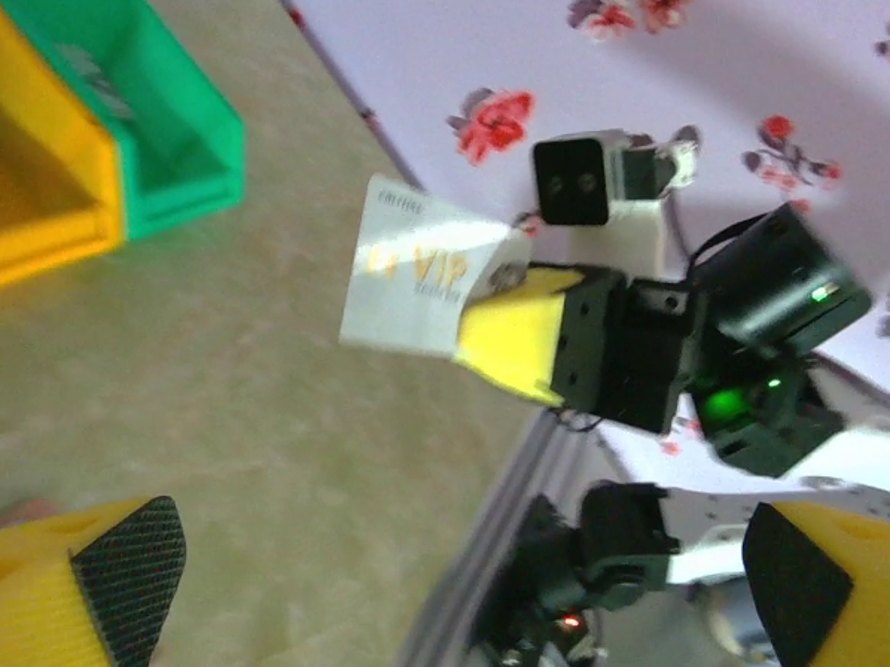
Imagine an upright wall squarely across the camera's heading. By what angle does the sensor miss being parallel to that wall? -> 31 deg
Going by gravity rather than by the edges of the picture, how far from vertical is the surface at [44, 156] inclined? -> 3 deg
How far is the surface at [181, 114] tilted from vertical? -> 5 deg
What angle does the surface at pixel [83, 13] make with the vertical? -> 4 deg
